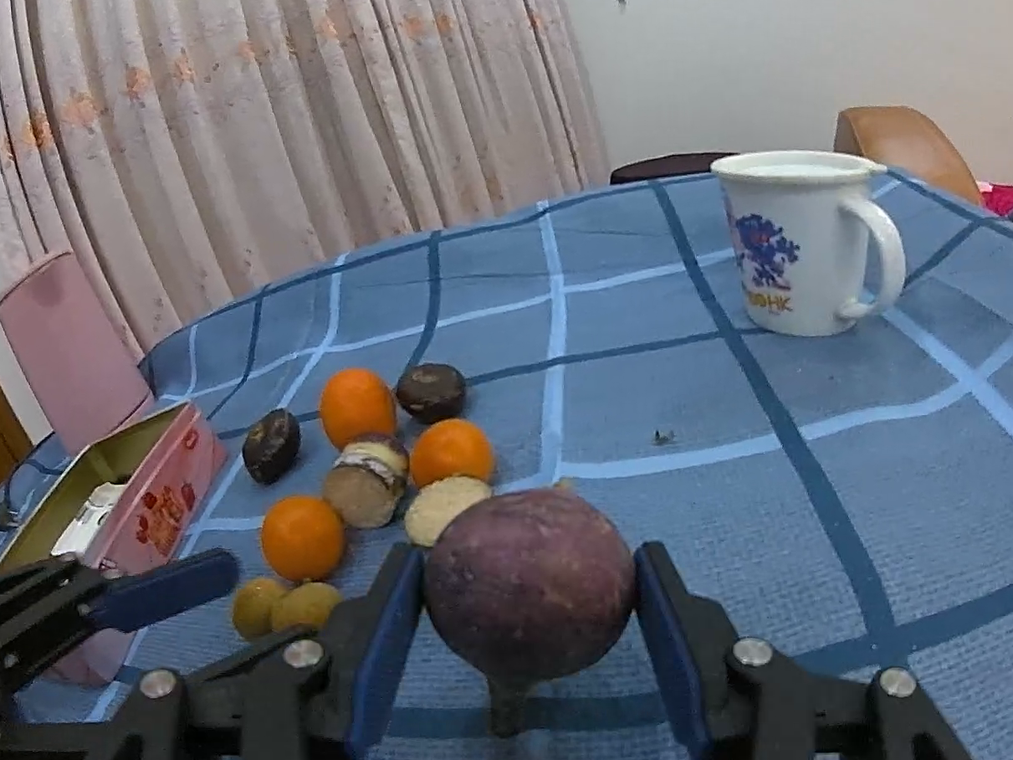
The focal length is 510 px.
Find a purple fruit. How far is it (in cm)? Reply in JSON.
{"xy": [532, 598], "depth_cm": 9.5}
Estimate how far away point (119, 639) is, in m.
0.18
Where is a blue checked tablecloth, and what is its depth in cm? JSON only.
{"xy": [917, 565], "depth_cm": 12.4}
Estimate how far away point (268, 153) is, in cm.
110.8
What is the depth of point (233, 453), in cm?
31.9
